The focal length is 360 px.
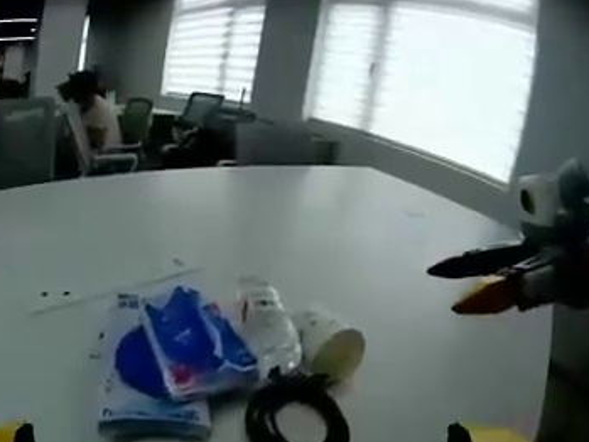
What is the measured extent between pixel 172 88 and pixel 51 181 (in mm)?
3965

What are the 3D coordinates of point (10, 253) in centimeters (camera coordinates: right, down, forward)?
(-49.8, 4.4, 48.8)

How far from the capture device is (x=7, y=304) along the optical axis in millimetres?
373

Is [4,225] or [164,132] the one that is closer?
[4,225]

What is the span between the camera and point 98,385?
0.303 m

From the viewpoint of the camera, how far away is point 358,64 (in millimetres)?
2692

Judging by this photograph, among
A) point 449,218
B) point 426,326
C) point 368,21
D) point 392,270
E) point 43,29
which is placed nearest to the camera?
point 426,326

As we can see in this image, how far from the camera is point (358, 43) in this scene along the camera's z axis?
8.656 ft

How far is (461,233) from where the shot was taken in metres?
0.988

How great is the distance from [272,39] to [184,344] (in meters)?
3.410

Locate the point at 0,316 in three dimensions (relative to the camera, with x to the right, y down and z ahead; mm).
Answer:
(-391, 117, 349)

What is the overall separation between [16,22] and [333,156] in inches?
209.88

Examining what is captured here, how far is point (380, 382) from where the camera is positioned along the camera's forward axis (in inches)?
15.39

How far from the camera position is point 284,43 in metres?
3.091

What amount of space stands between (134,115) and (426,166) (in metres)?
2.164

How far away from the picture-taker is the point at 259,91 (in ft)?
11.215

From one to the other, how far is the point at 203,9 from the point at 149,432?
465.0 centimetres

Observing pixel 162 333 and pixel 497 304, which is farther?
pixel 162 333

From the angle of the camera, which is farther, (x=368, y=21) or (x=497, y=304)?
(x=368, y=21)

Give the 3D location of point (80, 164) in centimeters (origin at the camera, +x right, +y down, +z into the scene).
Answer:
(-123.7, -36.4, 181.8)

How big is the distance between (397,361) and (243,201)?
1.879ft

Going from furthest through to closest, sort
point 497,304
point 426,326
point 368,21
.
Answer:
point 368,21
point 426,326
point 497,304

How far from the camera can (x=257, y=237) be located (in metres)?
0.708
